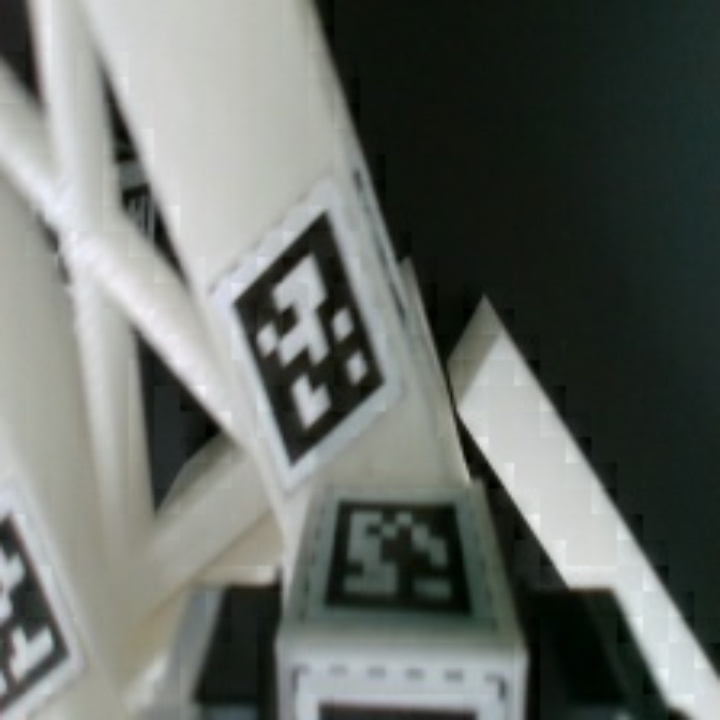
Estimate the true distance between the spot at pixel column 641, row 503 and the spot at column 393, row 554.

Around 163 mm.

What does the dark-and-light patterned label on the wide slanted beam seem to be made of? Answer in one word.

Paper

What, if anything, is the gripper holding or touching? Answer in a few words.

Seemingly a pale block with square markers

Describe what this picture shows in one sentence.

A blurry close-up shows pale beams and bars crossing at angles against a dark background, with black-and-white square markers on some of them and a marked block at the bottom.

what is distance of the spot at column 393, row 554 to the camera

Roughly 73 mm from the viewpoint.

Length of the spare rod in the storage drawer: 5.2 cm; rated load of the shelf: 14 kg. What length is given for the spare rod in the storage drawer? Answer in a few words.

5.2 cm

